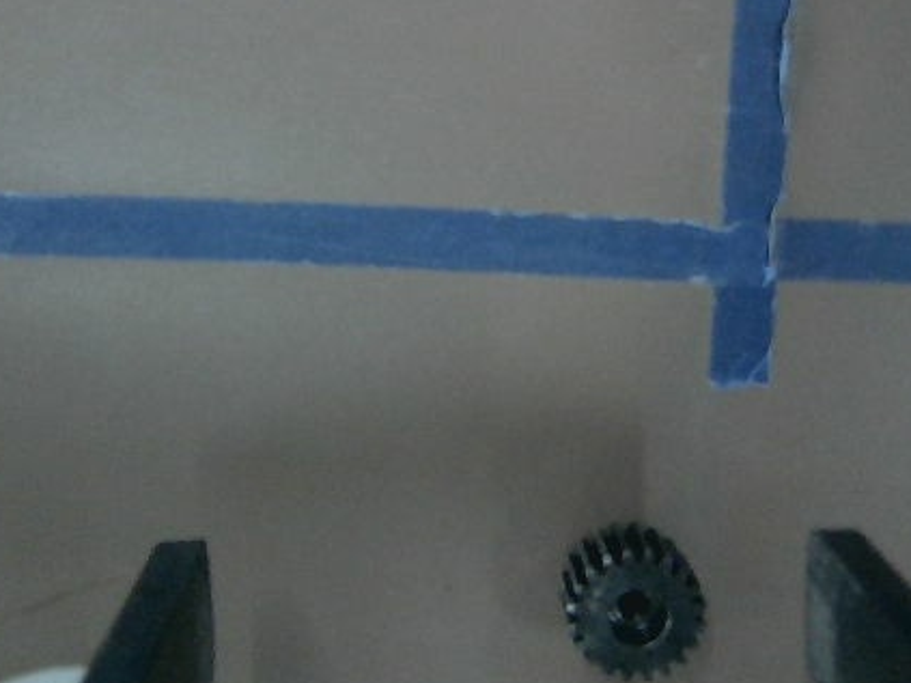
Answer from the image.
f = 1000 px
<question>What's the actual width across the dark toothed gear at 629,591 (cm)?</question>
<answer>2.1 cm</answer>
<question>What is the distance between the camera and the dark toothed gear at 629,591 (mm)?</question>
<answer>159 mm</answer>
